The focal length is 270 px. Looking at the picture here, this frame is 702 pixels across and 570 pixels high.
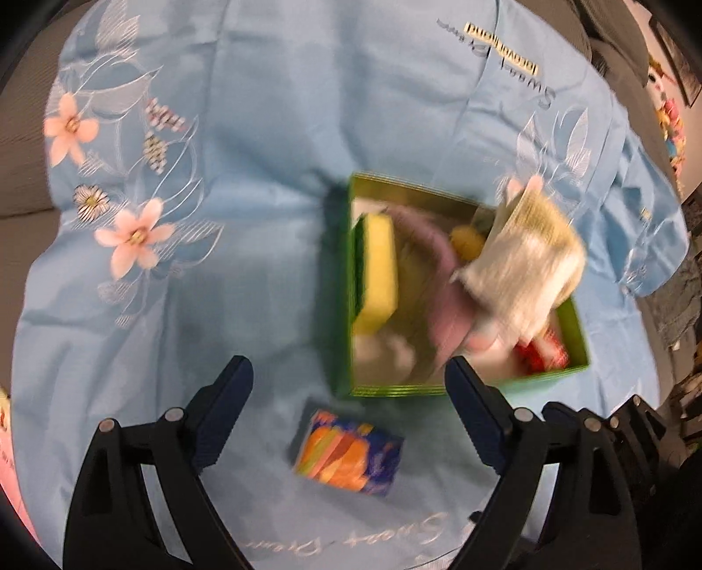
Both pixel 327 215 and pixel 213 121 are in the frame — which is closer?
pixel 213 121

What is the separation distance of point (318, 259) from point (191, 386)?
0.168m

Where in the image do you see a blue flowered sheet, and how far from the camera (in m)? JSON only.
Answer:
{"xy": [263, 132], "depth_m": 0.226}

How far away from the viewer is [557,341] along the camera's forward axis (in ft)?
0.784

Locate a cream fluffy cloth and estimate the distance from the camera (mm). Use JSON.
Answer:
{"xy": [522, 263], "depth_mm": 132}

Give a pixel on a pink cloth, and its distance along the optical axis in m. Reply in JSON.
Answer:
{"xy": [443, 281], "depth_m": 0.167}

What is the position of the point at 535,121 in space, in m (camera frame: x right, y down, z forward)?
(0.219, -0.197, 0.220)

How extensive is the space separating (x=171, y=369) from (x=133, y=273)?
12.7 centimetres

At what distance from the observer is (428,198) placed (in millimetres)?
270

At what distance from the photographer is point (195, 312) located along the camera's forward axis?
0.675 feet

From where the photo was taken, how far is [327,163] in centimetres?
26.1

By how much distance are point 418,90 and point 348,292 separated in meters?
0.209

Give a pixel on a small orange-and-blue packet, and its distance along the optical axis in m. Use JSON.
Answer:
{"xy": [347, 447], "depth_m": 0.165}

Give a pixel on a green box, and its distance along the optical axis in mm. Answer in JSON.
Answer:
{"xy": [395, 388], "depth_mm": 151}

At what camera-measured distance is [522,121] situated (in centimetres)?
22.2

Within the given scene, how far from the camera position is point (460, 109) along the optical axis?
219 mm

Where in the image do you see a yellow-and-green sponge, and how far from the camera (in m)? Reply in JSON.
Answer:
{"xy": [377, 272], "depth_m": 0.197}

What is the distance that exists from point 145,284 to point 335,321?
0.648 feet

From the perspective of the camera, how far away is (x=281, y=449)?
0.173 m

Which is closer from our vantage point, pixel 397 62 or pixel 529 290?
pixel 529 290

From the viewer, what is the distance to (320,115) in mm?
222

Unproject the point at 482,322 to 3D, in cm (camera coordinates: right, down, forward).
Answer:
(9.2, 2.5, 17.4)

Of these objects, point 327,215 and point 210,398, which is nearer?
point 210,398
